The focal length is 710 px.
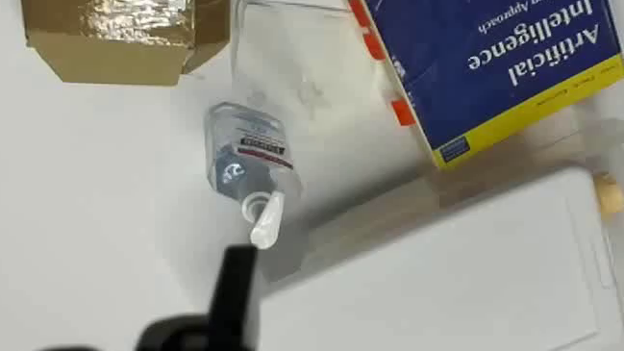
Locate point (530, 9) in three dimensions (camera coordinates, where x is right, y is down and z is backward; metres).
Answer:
(0.173, -0.132, -0.562)

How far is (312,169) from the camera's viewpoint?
2.116ft

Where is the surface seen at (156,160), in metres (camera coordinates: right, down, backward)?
(-0.137, -0.013, -0.621)

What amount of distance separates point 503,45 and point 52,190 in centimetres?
40.3

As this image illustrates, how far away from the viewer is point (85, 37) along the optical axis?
507mm

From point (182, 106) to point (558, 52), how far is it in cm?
31.5

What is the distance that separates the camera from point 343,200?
664 millimetres

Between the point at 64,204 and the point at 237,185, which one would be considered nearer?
the point at 237,185

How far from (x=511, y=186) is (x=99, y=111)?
0.34m

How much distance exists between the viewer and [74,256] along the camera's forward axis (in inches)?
25.59

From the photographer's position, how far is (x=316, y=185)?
0.65 meters

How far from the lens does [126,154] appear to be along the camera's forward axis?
0.61m

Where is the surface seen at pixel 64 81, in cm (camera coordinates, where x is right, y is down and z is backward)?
(-18.5, -7.0, -53.1)

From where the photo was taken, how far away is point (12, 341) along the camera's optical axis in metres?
0.68

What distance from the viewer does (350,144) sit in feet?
2.10

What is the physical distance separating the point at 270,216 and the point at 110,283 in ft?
0.93

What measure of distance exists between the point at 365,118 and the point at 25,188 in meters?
0.30

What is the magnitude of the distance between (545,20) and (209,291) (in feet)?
1.27

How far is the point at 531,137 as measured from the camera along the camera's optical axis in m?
0.61

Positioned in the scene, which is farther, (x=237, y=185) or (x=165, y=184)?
(x=165, y=184)
